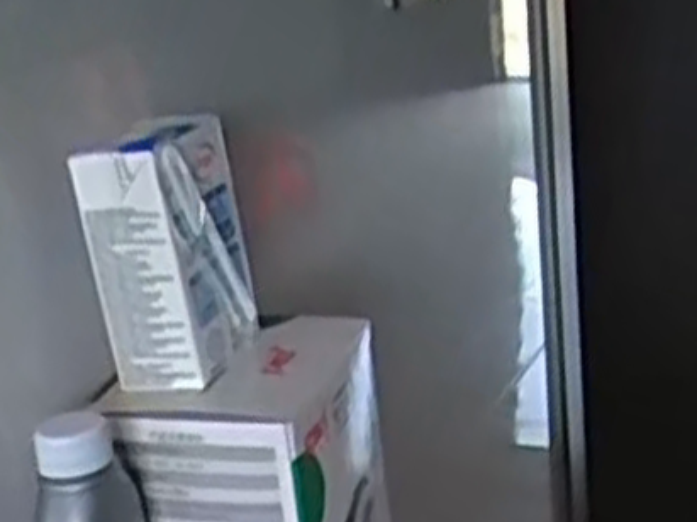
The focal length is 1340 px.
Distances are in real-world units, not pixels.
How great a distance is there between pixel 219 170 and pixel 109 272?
6.5cm

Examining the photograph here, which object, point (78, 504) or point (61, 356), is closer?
point (78, 504)

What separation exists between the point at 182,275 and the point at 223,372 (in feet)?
0.17

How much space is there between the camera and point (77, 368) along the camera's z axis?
579 millimetres

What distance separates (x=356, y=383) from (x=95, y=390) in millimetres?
129

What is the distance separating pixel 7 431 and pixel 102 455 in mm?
83

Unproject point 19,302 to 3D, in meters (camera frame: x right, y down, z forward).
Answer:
(-0.143, 0.018, 0.579)

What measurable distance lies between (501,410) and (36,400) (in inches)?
58.55

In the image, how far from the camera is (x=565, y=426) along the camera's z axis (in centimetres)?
130.3

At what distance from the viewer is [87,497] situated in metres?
0.52

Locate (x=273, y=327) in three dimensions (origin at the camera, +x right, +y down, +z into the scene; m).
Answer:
(-0.035, 0.031, 0.621)

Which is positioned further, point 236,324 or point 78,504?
point 236,324

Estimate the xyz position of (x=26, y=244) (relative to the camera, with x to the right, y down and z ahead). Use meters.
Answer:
(-0.139, -0.007, 0.574)

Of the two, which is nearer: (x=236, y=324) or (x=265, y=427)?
(x=265, y=427)

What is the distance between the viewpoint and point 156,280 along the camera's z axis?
21.87 inches

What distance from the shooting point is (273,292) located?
2079 millimetres

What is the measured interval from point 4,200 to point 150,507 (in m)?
0.15

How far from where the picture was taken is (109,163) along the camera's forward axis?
544mm

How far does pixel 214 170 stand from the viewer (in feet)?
1.89

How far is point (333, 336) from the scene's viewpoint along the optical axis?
0.63 meters

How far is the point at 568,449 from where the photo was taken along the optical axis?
128.1 cm
